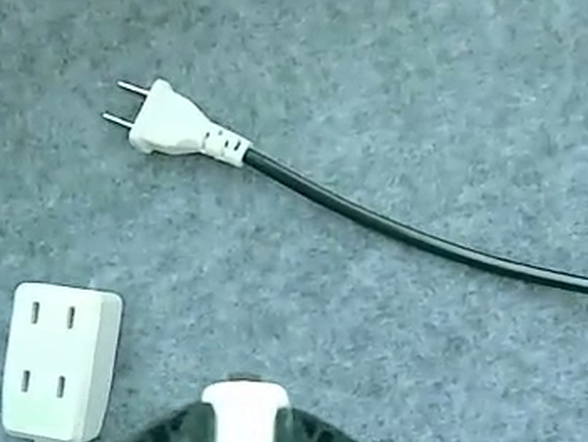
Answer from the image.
Q1. Work out how far the loose two-prong plug near (171, 121) is from the camera's viewpoint.
A1. 10.3 inches.

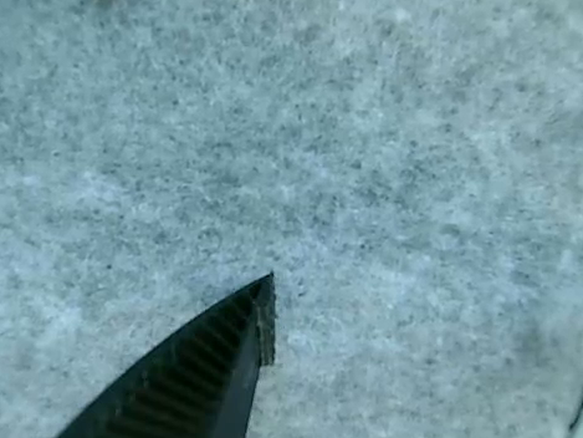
Q2. Work out how far the table near (404, 102) is from the camera's viewpoint.
A2. 4.3 inches.

